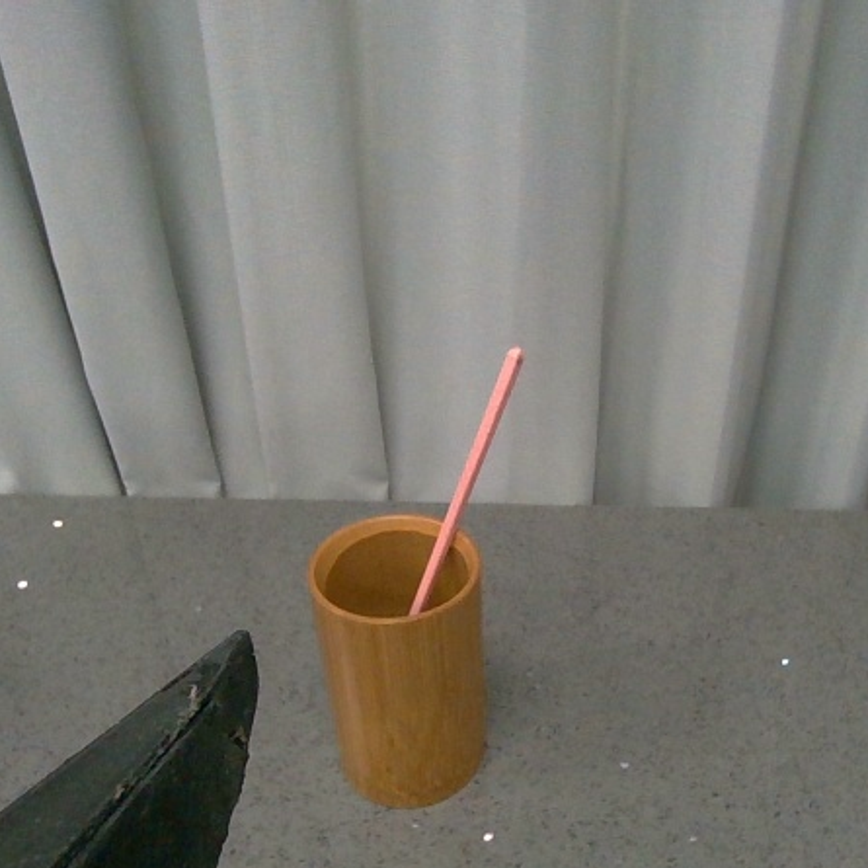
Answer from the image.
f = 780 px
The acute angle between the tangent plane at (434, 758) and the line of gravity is 0 degrees.
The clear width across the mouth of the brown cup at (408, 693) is 0.07 metres.
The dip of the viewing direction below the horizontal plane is 28 degrees.
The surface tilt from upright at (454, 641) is 0 degrees.
